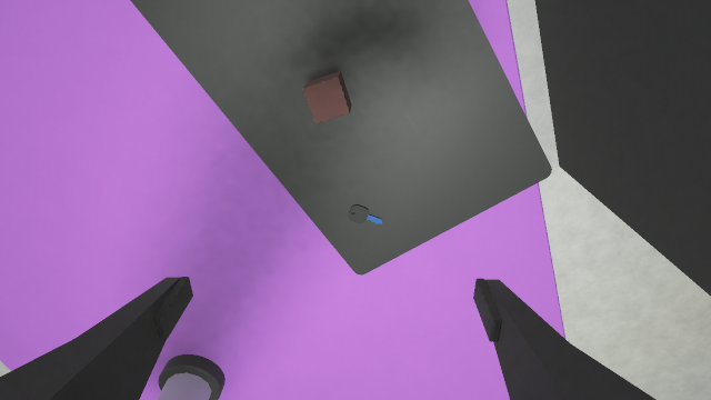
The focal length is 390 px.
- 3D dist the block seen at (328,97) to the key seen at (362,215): 0.145 m
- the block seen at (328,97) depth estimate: 0.357 m
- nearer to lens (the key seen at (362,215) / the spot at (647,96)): The key seen at (362,215)
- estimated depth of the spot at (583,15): 0.890 m
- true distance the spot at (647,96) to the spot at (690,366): 1.644 m
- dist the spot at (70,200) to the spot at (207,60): 0.243 m
